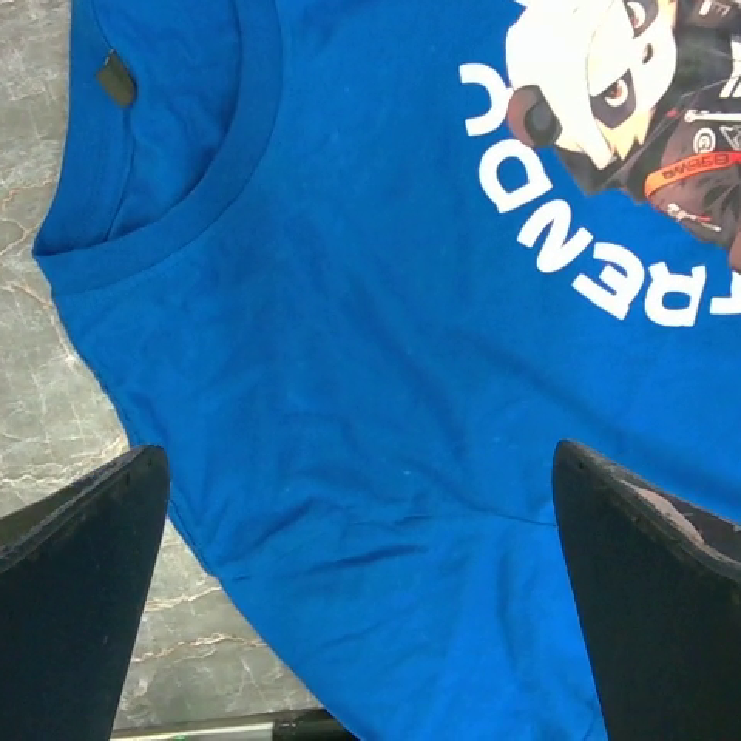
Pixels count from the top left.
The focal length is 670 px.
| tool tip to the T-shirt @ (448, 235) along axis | 15 centimetres. |
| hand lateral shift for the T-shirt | Right 4 centimetres. |
